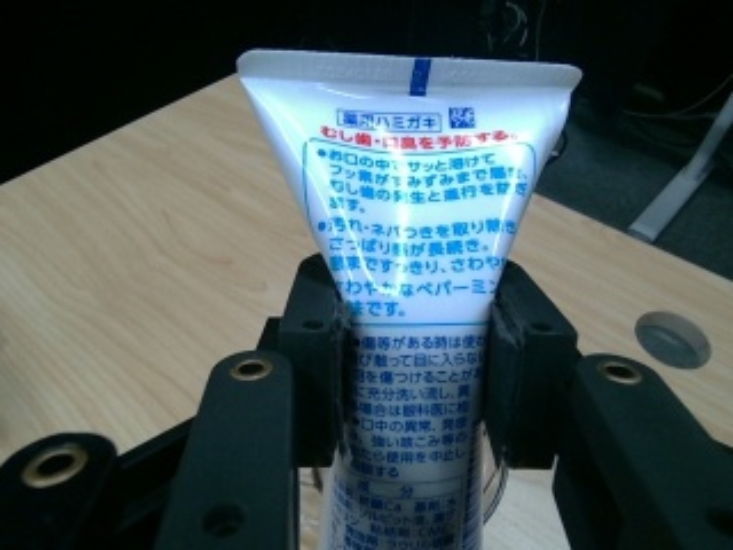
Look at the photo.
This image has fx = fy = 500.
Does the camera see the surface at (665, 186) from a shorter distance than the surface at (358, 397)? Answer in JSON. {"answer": false}
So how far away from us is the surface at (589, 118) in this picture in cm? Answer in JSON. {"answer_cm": 171.4}
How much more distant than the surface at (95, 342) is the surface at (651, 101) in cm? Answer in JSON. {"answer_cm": 139.0}
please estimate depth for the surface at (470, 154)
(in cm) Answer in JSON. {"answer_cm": 8.9}
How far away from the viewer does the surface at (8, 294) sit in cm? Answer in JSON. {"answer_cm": 38.2}
